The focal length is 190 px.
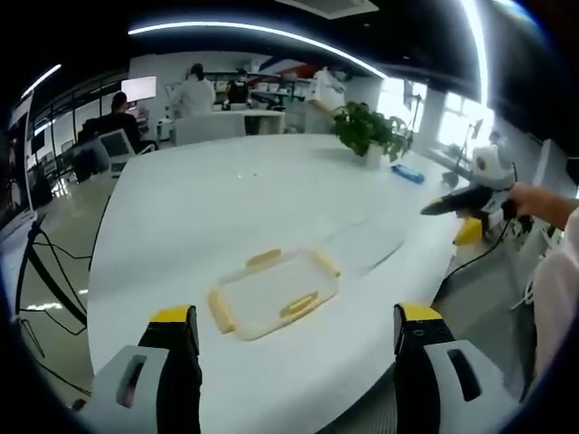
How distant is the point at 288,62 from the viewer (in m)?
4.12

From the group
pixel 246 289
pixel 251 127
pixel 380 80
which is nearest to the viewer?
pixel 246 289

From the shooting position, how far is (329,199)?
0.53 meters

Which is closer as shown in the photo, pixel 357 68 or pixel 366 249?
pixel 366 249

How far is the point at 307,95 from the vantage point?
4.975 feet

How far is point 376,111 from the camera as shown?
30.26 inches

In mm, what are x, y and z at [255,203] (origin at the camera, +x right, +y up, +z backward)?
(-98, 32, -466)

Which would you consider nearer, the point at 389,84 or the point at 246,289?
the point at 246,289

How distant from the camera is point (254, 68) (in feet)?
12.81

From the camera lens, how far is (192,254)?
1.003 feet

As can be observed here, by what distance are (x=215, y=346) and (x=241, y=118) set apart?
1259mm

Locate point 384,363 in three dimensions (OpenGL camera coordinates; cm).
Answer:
(12.1, -19.7, -18.2)

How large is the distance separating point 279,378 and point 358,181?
65.2 centimetres

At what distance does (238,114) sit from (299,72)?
479.9 cm

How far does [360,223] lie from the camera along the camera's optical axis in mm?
448

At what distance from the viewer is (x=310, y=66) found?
14.329ft

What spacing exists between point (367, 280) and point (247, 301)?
0.664 ft

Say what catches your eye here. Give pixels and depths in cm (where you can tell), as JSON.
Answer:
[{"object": "potted plant", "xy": [369, 130], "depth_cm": 73.8}, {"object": "big white table", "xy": [207, 209], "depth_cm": 42.5}, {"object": "clear container", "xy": [273, 294]}]
